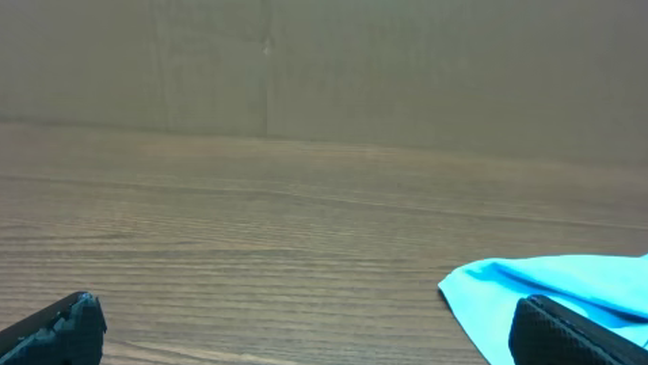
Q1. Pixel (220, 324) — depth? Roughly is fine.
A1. 333 mm

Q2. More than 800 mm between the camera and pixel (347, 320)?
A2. No

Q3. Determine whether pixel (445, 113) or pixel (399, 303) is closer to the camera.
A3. Pixel (399, 303)

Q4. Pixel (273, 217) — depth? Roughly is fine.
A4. 460 mm

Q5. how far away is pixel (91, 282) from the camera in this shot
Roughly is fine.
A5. 362 mm

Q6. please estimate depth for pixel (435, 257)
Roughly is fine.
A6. 417 mm

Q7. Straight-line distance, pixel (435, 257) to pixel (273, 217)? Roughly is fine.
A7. 166 mm

